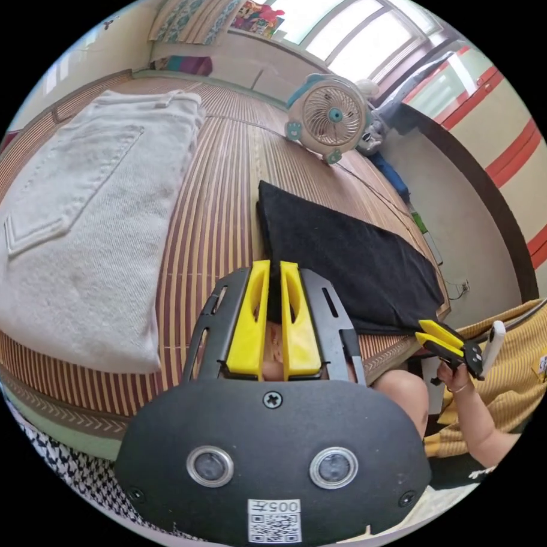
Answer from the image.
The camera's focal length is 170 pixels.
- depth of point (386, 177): 1259 mm.
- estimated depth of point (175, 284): 174 mm.
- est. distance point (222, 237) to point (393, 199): 1281 mm.
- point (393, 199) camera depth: 960 mm.
